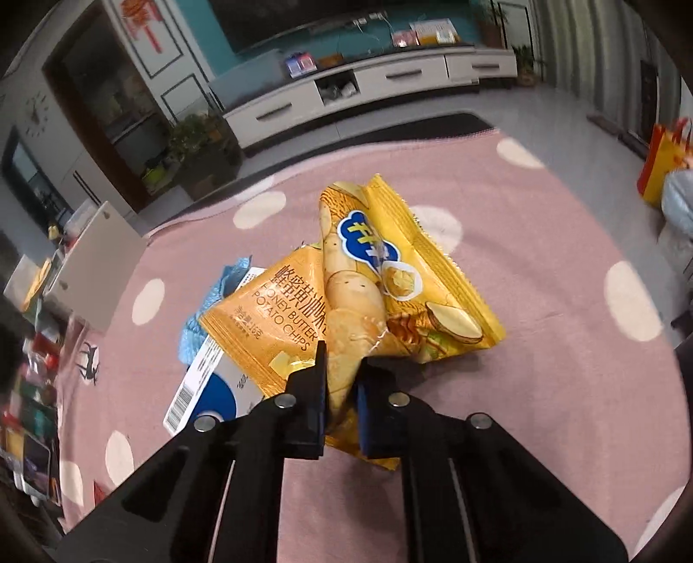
Prompt: Along the viewing direction, how far away is the yellow chip bag at pixel (390, 295) (metres)?
Response: Approximately 0.122 metres.

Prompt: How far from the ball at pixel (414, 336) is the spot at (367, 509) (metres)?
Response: I can't answer that: there isn't a ball in the photo.

